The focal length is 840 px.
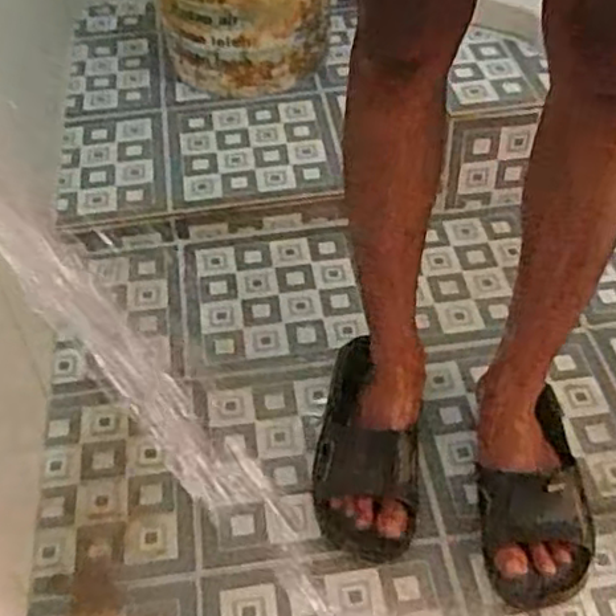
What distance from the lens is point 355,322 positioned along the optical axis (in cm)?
104.8

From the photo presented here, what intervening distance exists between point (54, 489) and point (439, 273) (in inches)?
21.64

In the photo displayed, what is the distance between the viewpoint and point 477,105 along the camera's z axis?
3.657 ft

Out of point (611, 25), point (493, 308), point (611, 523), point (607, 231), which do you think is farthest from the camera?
point (493, 308)

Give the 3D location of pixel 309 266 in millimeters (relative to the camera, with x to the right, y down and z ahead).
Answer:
(2, -55, 1120)

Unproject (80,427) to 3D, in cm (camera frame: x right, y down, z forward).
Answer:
(-25.9, 13.5, 95.3)

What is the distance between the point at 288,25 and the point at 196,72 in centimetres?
16.9

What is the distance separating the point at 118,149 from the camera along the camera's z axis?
3.963 ft

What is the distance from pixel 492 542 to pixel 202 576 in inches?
11.21

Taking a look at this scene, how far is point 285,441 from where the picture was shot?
36.51 inches

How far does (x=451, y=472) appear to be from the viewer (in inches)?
35.58

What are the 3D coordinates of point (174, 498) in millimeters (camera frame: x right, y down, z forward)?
(-141, 201, 887)

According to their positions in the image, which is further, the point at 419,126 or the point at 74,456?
the point at 74,456

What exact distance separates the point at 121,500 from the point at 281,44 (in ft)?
2.326

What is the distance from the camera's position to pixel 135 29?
1.433 m

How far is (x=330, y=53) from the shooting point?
4.434 feet

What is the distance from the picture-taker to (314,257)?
1130mm

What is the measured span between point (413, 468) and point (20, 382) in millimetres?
446

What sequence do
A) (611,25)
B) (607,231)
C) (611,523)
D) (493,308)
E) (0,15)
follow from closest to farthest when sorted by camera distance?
(611,25) < (607,231) < (611,523) < (493,308) < (0,15)

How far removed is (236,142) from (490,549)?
69.3 centimetres

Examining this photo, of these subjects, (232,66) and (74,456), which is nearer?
(74,456)

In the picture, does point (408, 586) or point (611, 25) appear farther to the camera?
point (408, 586)

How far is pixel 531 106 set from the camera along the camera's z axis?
43.91 inches
